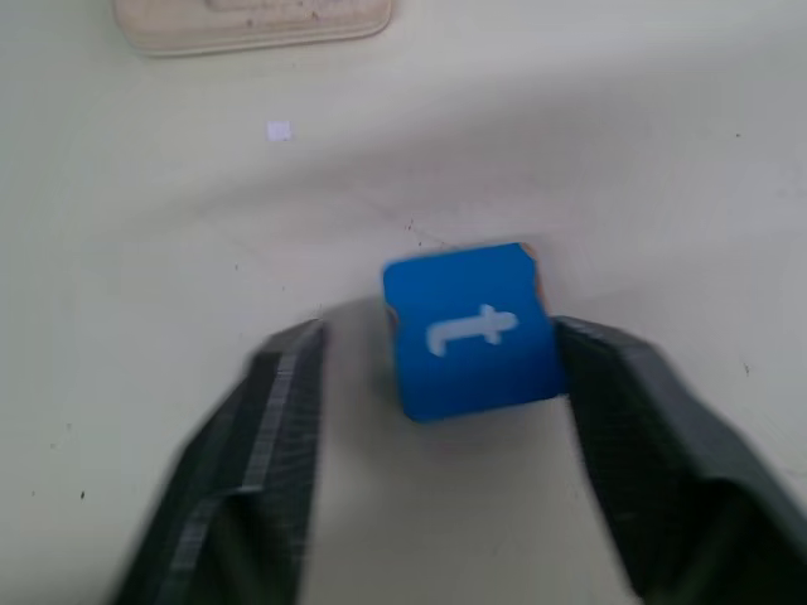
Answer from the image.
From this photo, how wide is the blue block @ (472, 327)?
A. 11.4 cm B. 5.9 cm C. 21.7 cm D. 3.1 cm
D.

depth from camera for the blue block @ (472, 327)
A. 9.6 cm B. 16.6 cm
A.

